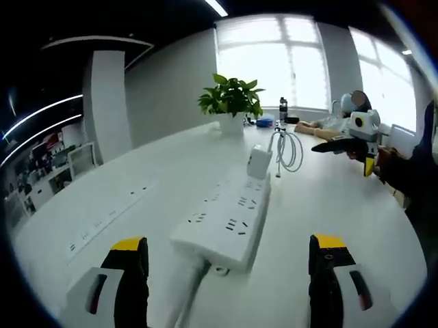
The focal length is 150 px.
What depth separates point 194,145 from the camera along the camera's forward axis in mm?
641

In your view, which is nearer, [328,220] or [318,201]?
[328,220]

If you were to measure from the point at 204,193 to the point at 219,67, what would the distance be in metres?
2.424

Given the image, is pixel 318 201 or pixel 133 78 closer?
pixel 318 201

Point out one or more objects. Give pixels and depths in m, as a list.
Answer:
- white power strip (222,225): 0.153 m
- long white desk (328,205): 0.197 m
- charger (259,162): 0.243 m
- potted plant (231,102): 0.671 m

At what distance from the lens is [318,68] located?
4.759 feet

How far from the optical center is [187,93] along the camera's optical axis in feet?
7.289

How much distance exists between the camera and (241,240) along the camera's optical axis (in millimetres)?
138

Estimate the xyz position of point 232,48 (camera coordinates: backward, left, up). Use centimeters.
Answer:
(-175.3, -11.9, 203.1)

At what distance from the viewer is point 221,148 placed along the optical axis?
55.7cm

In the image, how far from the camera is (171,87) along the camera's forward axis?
7.385ft

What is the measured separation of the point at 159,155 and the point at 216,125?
798 mm

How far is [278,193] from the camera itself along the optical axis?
0.828 feet

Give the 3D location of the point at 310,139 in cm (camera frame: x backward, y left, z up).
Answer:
(-61.6, -42.2, 16.1)

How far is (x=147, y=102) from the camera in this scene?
2.521 metres

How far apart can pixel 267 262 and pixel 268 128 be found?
897 millimetres

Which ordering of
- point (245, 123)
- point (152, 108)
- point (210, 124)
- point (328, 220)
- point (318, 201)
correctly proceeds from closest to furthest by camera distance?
point (328, 220) → point (318, 201) → point (245, 123) → point (210, 124) → point (152, 108)

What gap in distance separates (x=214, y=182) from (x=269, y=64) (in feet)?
7.524
